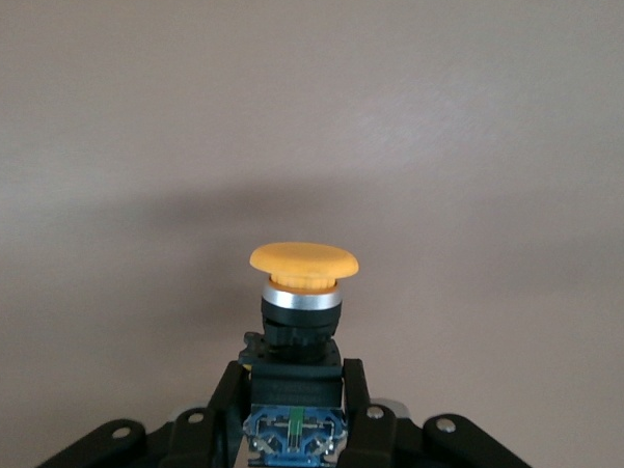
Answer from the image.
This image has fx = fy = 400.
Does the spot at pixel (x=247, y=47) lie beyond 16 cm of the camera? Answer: yes
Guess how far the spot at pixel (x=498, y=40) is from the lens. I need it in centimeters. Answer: The camera is 28.6 cm from the spot at pixel (x=498, y=40).
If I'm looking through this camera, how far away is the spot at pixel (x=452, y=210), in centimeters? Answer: The spot at pixel (x=452, y=210) sits about 30.8 cm away.
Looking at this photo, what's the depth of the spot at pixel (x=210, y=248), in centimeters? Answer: The spot at pixel (x=210, y=248) sits about 32.1 cm away.
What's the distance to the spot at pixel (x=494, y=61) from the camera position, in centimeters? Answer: 28.9 cm or so.
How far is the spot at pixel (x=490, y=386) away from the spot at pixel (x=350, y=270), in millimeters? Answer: approx 254 mm
